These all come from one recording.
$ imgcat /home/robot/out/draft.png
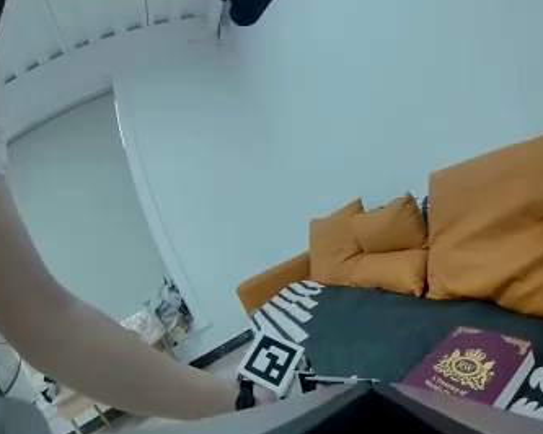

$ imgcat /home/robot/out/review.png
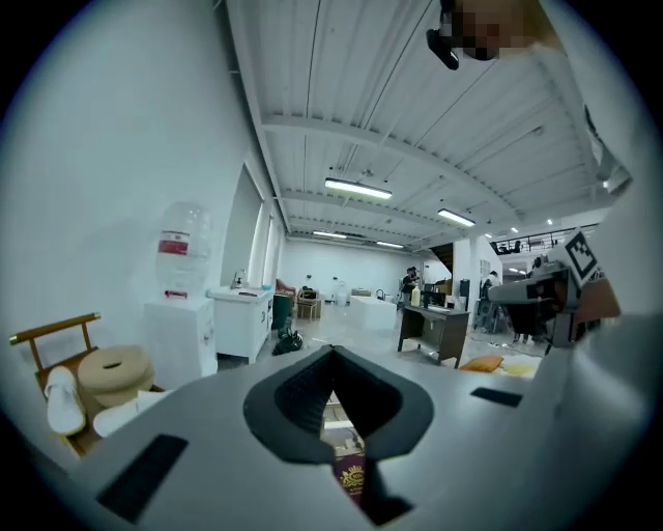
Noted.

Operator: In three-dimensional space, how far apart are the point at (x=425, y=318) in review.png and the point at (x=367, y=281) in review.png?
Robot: 2.8 m
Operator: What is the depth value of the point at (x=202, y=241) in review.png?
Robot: 0.6 m
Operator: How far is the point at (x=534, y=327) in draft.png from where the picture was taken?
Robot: 0.2 m
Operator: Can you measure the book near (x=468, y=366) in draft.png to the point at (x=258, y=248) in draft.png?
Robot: 2.1 m
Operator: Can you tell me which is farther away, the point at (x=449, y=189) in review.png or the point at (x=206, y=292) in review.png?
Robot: the point at (x=449, y=189) in review.png
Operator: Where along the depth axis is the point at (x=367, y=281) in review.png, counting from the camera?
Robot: 4.9 m
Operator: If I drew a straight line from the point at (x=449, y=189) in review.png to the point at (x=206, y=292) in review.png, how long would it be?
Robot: 4.2 m
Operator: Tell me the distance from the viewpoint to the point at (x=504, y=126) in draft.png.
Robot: 0.5 m
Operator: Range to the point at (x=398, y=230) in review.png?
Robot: 4.8 m
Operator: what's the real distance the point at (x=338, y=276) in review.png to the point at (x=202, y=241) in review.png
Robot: 4.3 m
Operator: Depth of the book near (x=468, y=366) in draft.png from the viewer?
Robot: 0.2 m
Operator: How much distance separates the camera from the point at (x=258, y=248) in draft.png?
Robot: 2.3 m
